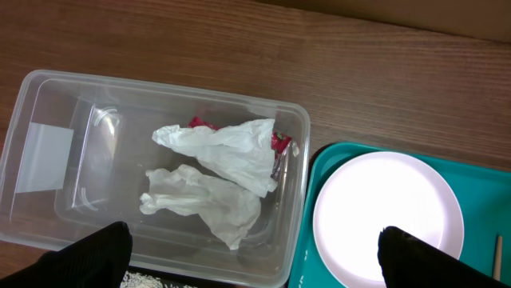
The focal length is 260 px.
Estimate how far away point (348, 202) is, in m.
0.346
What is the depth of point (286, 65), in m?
0.375
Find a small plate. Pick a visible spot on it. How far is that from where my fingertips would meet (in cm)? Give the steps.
Where the fingertips would meet: pixel (253, 236), depth ≈ 9.5 cm
Small plate: pixel (386, 191), depth ≈ 34.4 cm
Ahead = object depth - fingertip depth = 34.4 - 9.5 = 24.9 cm
Right of the fingertips ≈ 17.4 cm
Down from the fingertips ≈ 2.8 cm
Total distance = √(ahead² + right² + down²) = √(24.9² + 17.4² + 2.8²) = 30.5 cm
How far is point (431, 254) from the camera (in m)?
0.071
